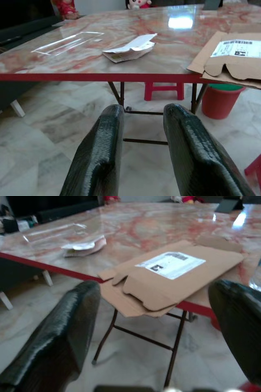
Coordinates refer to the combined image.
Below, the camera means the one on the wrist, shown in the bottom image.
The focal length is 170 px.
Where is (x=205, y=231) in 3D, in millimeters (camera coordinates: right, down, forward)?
(223, -181, 485)

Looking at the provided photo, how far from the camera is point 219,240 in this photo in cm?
40.0

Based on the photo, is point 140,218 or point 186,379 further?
point 186,379

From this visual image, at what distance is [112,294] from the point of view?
257 mm

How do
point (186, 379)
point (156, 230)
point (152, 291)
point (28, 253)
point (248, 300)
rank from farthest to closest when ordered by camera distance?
1. point (186, 379)
2. point (156, 230)
3. point (28, 253)
4. point (152, 291)
5. point (248, 300)

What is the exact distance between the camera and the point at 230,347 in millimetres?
83

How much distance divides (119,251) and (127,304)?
0.202 metres

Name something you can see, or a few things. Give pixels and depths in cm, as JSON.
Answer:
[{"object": "flattened cardboard box", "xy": [175, 275], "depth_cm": 27.9}]

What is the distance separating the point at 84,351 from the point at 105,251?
0.355 m

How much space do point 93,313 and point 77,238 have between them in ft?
1.547

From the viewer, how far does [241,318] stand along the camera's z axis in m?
0.071

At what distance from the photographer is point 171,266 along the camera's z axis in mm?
303

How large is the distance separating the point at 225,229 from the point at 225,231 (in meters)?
0.025

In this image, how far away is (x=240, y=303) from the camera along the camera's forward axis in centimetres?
7.1

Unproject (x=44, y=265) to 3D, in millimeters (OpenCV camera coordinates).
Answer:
(-197, -63, 378)

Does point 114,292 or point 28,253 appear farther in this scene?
point 28,253

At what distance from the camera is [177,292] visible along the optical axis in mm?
245

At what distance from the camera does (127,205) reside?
941 millimetres
